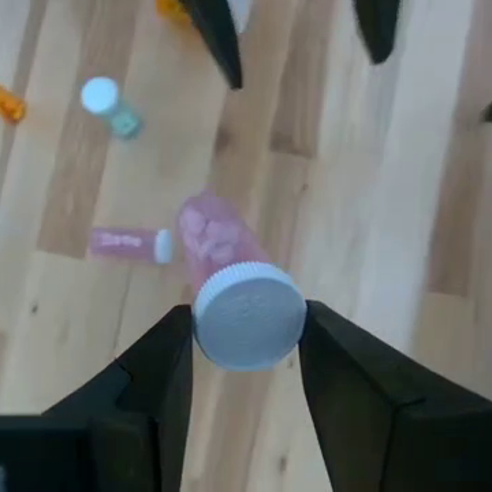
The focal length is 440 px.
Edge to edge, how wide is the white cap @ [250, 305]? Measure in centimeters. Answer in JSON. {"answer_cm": 2.4}
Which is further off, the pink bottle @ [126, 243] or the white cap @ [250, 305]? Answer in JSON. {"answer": "pink bottle"}
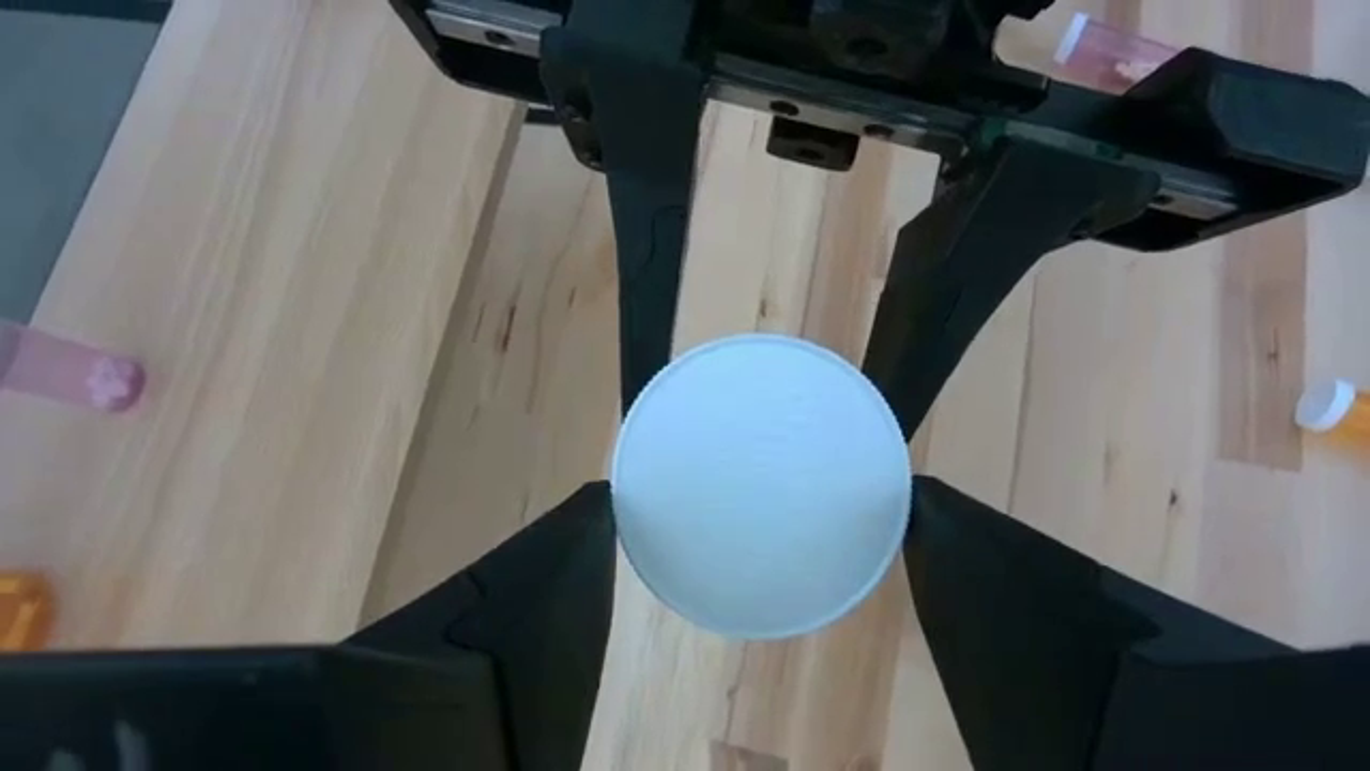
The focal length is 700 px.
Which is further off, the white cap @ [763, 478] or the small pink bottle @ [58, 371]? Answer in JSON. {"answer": "small pink bottle"}
